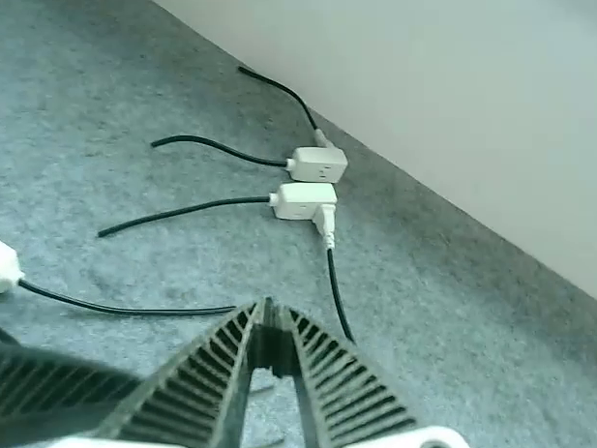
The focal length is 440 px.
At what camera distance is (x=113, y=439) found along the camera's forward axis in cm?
7.7

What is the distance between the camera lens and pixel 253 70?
54.2 centimetres

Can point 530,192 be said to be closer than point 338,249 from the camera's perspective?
No

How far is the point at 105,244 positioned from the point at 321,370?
266mm

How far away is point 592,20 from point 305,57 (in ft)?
0.917

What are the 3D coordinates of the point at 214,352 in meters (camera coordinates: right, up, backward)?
(-0.020, -0.030, -0.102)

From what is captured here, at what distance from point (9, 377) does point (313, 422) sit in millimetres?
62

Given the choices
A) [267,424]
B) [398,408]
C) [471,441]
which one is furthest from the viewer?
[471,441]

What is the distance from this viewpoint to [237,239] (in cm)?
35.8

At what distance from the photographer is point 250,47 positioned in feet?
1.747

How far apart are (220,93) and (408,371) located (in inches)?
12.40

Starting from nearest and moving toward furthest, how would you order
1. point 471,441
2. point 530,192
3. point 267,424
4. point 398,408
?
point 398,408 < point 267,424 < point 471,441 < point 530,192

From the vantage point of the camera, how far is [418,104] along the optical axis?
0.470 metres

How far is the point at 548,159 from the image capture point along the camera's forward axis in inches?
17.14

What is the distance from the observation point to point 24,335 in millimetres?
263

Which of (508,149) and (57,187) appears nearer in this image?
(57,187)

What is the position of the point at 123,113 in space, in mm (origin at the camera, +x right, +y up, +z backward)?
(-154, 97, -390)

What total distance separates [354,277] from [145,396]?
28.9 cm

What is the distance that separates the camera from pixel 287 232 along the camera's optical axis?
1.245ft

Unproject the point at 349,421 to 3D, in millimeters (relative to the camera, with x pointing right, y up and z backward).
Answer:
(10, -38, -83)

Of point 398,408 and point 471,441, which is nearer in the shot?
point 398,408

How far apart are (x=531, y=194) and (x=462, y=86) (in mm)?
140

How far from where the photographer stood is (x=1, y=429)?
8.7cm
